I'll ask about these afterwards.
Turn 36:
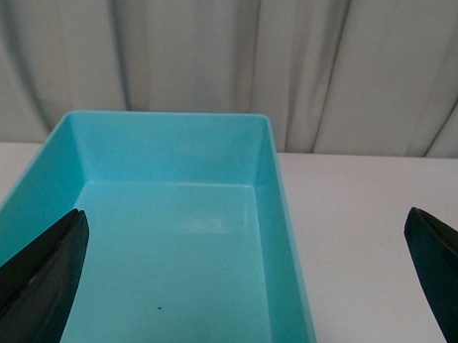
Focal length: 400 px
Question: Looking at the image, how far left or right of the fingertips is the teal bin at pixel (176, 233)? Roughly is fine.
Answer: left by 4 cm

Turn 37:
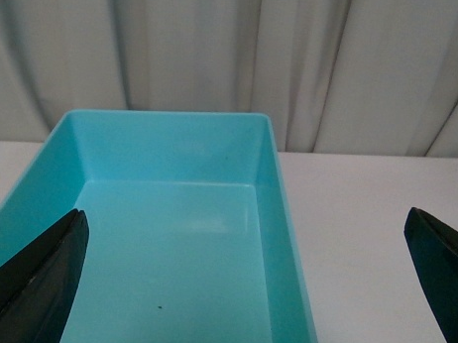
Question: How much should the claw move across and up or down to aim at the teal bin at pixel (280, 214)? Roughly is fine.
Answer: right by 5 cm, down by 16 cm

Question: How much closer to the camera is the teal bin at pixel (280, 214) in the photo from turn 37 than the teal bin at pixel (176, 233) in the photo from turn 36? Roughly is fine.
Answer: 11 cm

